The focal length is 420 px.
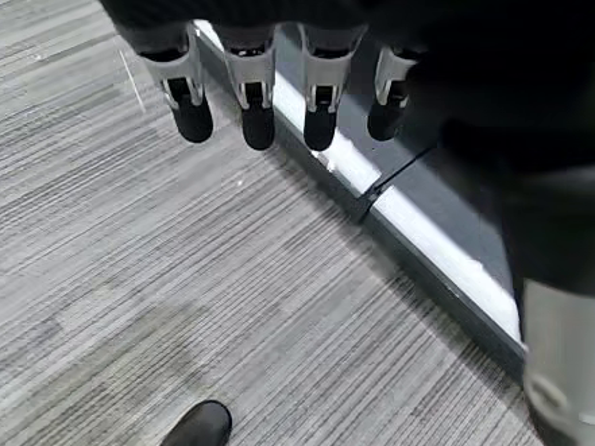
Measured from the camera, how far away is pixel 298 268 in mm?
648

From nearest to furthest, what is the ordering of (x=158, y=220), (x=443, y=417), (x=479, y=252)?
(x=479, y=252)
(x=443, y=417)
(x=158, y=220)

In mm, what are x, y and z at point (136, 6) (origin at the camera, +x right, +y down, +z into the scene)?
(-31, -42, 84)

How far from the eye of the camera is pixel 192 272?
0.62 meters

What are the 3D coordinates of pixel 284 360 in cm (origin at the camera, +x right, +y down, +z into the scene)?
(-1.9, 19.4, 58.5)

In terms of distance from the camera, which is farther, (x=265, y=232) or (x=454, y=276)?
(x=265, y=232)

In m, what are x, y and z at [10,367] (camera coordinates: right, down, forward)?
(-0.364, 0.184, 0.545)

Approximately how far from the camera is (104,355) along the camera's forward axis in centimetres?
56.4

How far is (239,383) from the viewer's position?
566mm

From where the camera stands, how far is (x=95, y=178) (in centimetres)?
67.7

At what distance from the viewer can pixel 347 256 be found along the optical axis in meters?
0.67

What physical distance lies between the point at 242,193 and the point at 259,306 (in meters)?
0.19

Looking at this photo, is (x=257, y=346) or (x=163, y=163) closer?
(x=257, y=346)

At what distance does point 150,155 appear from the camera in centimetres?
70.8

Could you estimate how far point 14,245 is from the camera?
2.018ft

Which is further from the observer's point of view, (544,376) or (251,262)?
(251,262)

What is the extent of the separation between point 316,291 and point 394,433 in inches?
8.78

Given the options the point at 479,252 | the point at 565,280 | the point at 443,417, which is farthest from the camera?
the point at 443,417

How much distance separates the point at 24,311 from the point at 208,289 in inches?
9.38

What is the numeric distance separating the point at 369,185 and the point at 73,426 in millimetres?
480

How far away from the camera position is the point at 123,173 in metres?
0.69

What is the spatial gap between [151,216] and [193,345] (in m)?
0.21

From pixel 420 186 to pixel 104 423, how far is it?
0.50m
